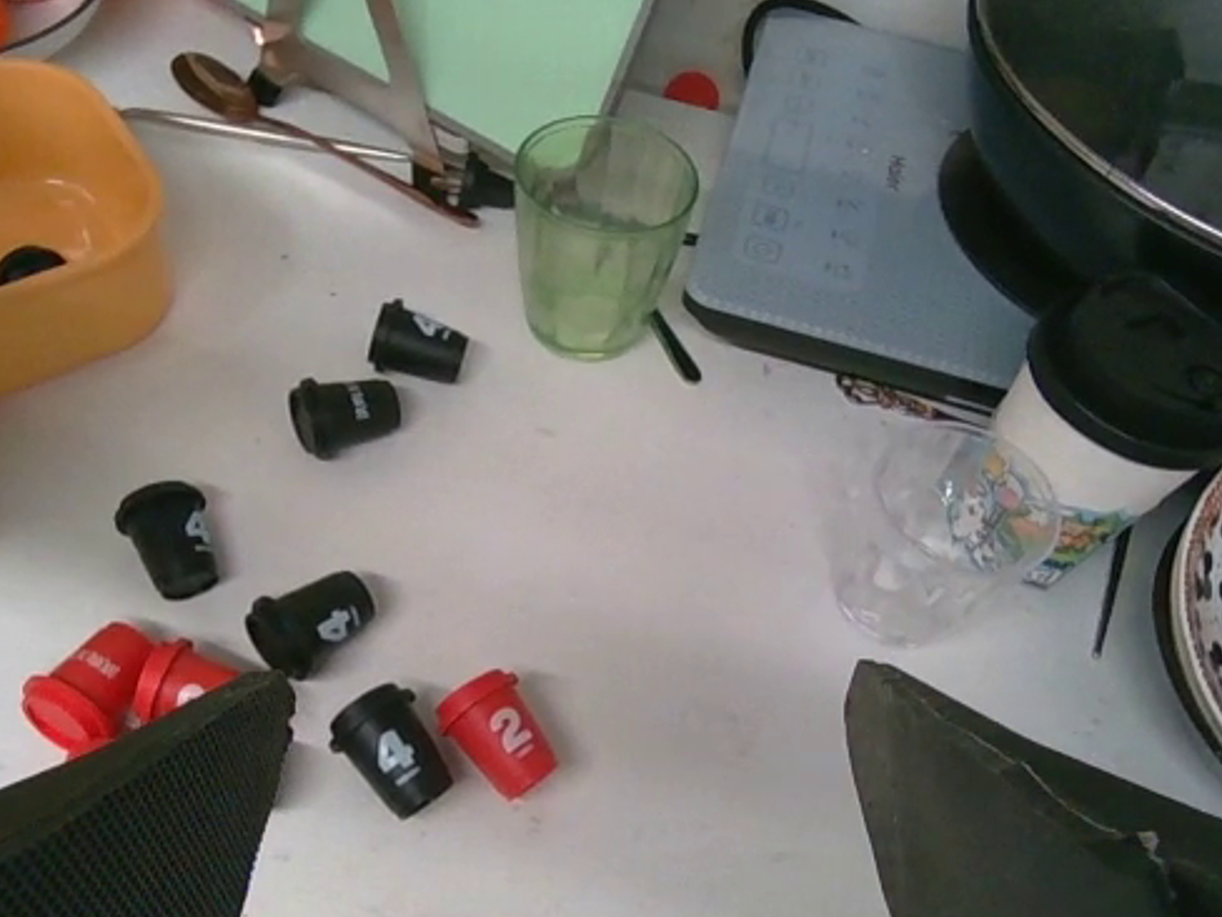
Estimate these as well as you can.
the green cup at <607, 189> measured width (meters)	0.073
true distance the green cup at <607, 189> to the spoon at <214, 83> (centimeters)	25.4
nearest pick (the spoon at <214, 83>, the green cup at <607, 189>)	green cup
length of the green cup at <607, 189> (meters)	0.109
